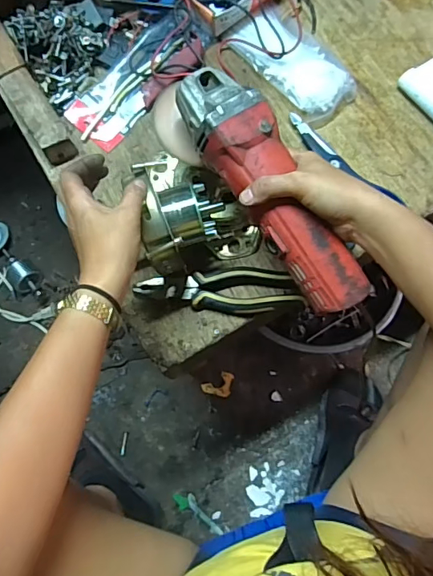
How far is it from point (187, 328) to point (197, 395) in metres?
0.327

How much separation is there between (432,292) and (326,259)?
0.090 m

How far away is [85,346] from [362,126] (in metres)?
0.453

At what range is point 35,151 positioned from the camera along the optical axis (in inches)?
23.42

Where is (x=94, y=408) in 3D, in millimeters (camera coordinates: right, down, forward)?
(-214, 209, 838)

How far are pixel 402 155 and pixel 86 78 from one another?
0.427 m

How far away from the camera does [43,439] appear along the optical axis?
0.339m

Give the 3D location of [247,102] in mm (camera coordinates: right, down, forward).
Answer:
(27, -166, 424)

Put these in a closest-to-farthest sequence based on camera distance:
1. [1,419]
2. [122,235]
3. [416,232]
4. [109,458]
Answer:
1. [1,419]
2. [416,232]
3. [122,235]
4. [109,458]

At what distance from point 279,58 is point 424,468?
51.3 centimetres

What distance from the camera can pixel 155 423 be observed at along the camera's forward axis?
0.836m

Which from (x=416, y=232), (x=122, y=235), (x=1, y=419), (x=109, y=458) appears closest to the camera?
(x=1, y=419)

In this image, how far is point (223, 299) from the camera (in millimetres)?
539

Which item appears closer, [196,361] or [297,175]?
[297,175]

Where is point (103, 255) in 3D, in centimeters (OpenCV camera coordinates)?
(-9.8, -2.9, 41.2)

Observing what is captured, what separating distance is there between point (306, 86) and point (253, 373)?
48.0cm

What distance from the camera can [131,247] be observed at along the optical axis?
0.420m

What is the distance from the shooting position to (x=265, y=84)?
63.0cm

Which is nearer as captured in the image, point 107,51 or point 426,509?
point 426,509

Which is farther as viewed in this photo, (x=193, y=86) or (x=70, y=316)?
(x=193, y=86)

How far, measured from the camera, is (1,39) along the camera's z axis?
61.3 cm

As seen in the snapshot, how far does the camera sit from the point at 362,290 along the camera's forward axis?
42.9 centimetres

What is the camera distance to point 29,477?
326 millimetres
